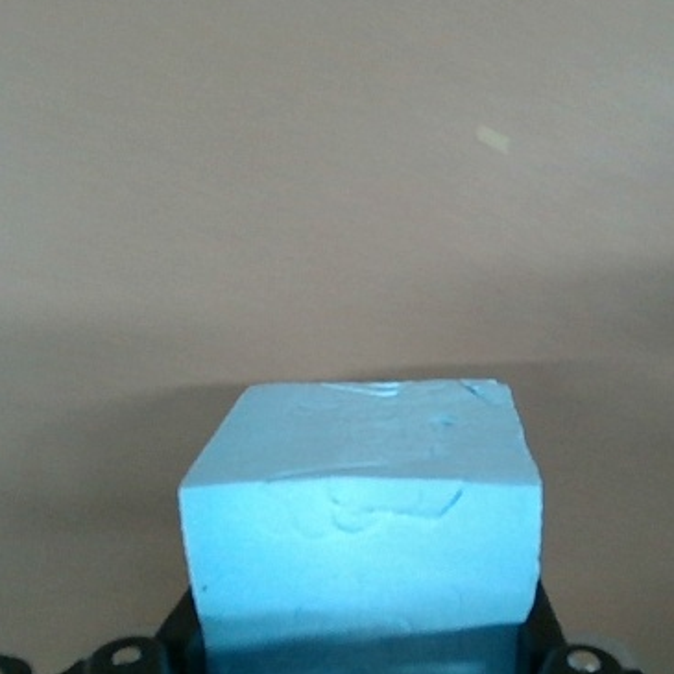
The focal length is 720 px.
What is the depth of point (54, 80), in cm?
19.8
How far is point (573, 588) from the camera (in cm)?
23.9
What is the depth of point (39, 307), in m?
0.204
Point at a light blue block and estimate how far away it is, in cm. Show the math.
Location: (364, 517)
Edge pixels: (191, 577), (536, 577)
Span in pixels = 536 - 191 = 345 px
Real span ≈ 6.1 cm
Distance from the camera = focal length × real span / span in pixels = 720 × 6.1 / 345 = 12.7 cm
